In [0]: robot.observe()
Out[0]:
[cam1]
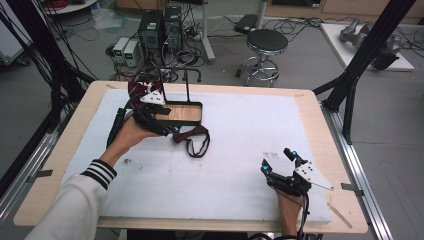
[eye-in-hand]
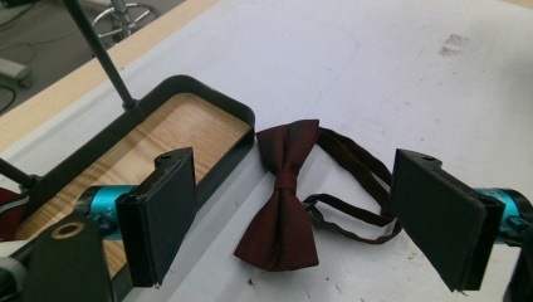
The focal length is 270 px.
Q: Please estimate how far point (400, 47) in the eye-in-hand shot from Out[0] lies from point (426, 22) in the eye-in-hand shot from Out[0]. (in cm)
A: 7 centimeters
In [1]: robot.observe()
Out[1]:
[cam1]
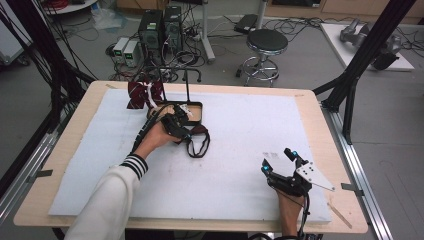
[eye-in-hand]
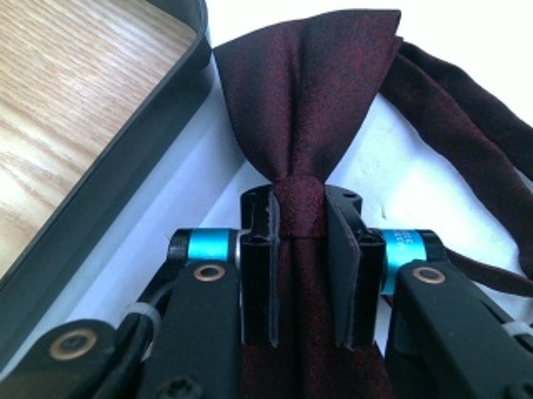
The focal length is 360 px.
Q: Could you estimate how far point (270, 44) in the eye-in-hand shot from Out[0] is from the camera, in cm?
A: 32 centimeters
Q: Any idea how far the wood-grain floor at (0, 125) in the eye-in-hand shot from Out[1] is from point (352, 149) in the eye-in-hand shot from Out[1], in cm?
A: 12 centimeters
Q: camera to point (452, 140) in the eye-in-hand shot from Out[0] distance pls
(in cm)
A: 25 centimeters
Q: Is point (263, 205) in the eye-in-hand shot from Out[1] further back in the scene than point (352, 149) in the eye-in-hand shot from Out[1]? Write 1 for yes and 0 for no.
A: 0
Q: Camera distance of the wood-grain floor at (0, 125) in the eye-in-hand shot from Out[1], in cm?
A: 12 centimeters
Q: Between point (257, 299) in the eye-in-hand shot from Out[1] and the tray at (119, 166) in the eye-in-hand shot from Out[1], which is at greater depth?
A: the tray at (119, 166) in the eye-in-hand shot from Out[1]
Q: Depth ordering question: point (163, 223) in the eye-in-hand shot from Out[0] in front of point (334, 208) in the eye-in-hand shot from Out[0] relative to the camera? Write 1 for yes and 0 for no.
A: 1
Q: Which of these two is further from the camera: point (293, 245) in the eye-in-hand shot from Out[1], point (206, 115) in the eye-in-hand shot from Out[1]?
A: point (206, 115) in the eye-in-hand shot from Out[1]
